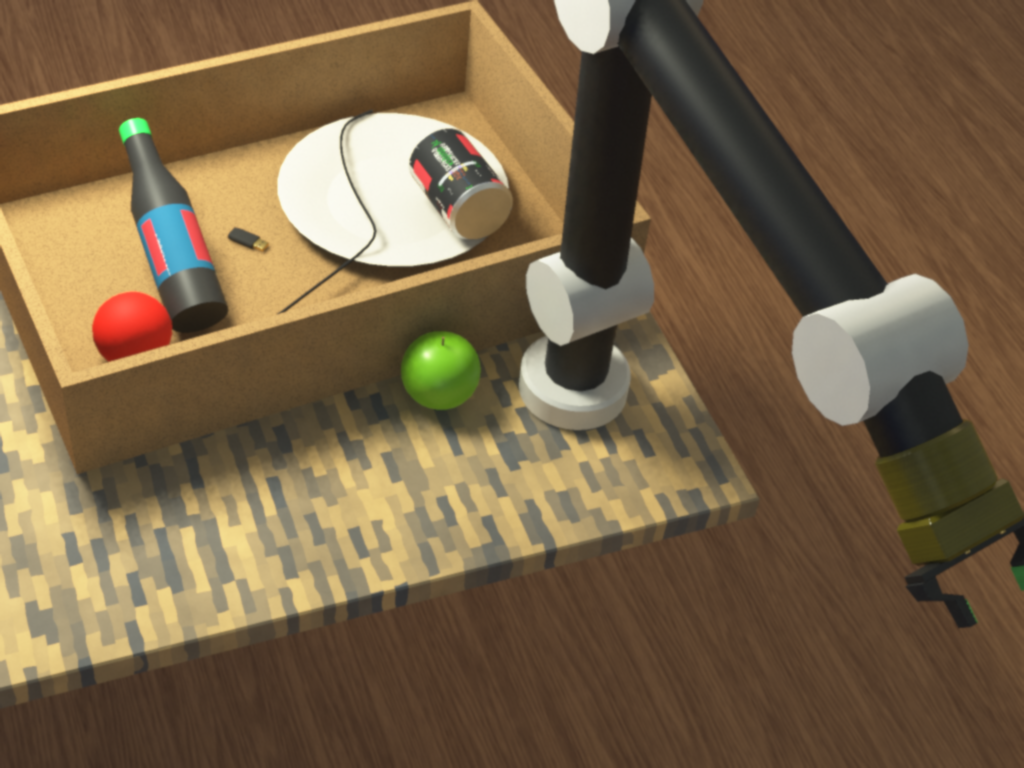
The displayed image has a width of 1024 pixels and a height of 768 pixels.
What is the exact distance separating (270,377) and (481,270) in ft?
0.744

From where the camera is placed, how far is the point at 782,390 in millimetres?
2583

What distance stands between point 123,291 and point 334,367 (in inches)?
10.19

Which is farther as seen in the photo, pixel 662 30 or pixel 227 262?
pixel 227 262

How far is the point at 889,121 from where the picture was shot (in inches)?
121.16

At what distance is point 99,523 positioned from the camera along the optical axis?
4.852ft

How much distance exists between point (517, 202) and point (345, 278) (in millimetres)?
228

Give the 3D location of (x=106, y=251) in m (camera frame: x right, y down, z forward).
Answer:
(-0.425, -0.139, 1.712)

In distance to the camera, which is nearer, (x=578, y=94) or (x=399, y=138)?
(x=578, y=94)

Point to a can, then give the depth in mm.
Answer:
[460, 184], 1693 mm

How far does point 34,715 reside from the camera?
2085 mm

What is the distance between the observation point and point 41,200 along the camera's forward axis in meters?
1.756

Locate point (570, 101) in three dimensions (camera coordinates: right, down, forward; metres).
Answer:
(0.109, -0.525, 3.036)

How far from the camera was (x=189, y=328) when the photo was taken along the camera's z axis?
1.633m

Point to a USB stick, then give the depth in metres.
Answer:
[247, 239], 1.729 metres

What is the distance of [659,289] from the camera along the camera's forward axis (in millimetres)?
2715

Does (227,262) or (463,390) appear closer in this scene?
(463,390)

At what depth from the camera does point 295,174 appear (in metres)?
1.793

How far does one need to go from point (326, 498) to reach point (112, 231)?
1.393 ft
